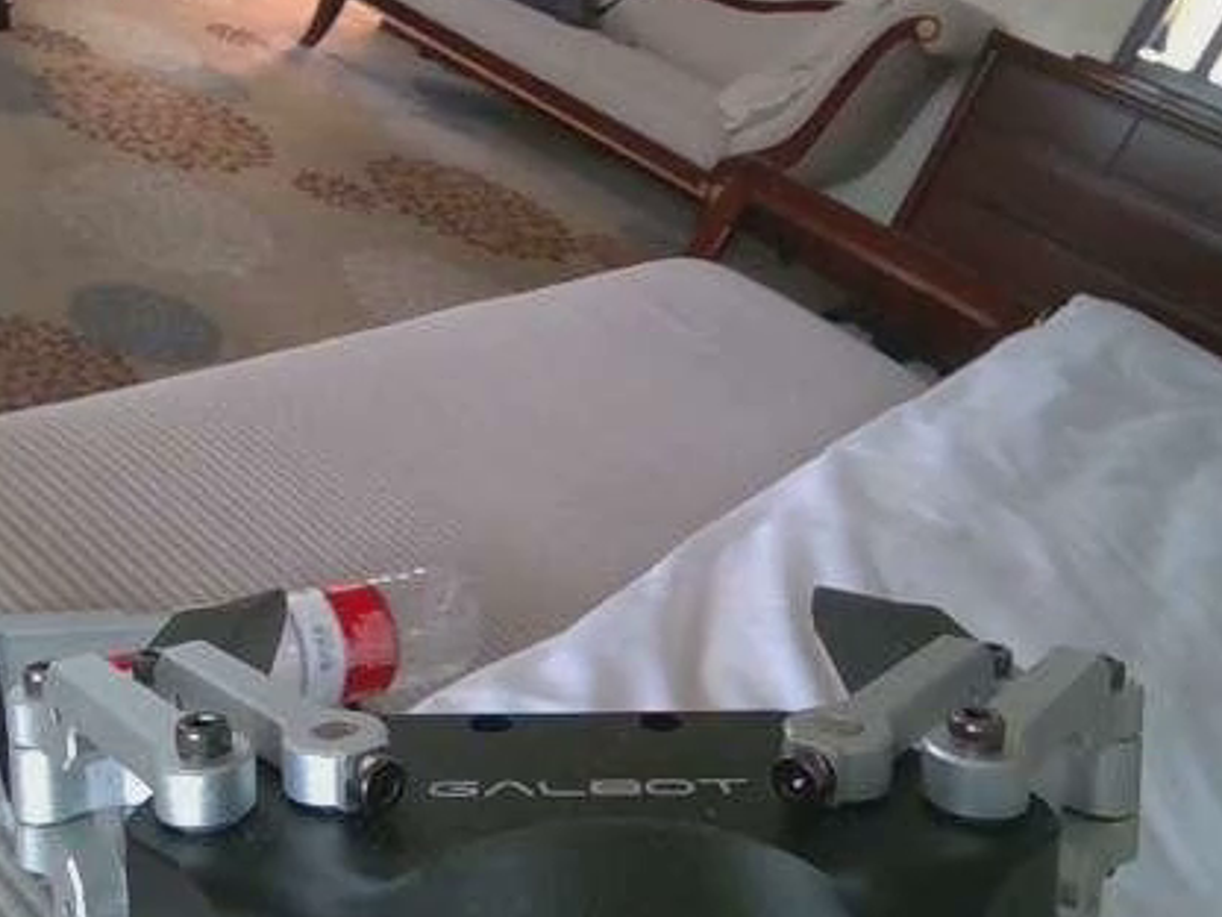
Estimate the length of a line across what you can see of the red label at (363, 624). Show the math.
True size ≈ 5.5 cm
Edge pixels: (357, 586), (375, 691)
Size in the image = √((375 - 357)² + (691 - 586)²) = 107 px
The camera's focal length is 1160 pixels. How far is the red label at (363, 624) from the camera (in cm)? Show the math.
Distance from the camera = focal length × true size / size in the image = 1160 × 5.5 / 107 = 59.6 cm
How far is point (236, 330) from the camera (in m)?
1.939
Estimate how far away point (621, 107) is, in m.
3.165
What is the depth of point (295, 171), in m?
2.723
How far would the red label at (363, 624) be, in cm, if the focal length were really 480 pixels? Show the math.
Distance from the camera = focal length × true size / size in the image = 480 × 5.5 / 107 = 24.7 cm
